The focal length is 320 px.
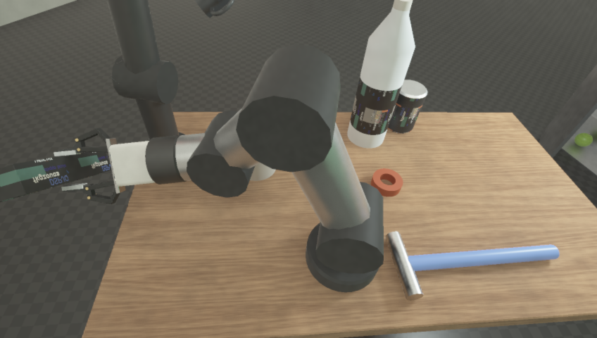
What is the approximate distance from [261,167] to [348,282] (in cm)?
27.1

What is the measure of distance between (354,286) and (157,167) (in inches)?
13.65

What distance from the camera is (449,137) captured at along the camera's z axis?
2.606 feet

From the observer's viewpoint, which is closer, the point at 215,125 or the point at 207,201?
the point at 215,125

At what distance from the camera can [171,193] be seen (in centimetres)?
62.1

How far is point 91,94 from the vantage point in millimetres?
1846

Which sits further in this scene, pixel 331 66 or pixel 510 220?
pixel 510 220

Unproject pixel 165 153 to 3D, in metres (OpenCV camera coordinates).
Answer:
(-0.196, -0.022, 0.474)

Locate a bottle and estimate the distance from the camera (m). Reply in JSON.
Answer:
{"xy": [381, 77], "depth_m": 0.617}

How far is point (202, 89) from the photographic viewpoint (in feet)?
6.382

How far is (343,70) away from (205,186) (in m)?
1.906

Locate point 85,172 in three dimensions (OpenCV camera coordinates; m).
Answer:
(-0.355, 0.005, 0.536)

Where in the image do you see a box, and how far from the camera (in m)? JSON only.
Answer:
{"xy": [49, 173], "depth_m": 0.461}

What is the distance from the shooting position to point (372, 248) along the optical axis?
421 millimetres

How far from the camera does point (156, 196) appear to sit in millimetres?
614

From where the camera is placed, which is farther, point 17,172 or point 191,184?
point 191,184

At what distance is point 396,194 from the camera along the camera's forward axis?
25.68 inches

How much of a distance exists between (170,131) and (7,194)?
264mm

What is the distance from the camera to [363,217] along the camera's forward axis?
0.431m

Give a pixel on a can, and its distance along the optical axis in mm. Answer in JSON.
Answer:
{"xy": [407, 107], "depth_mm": 732}
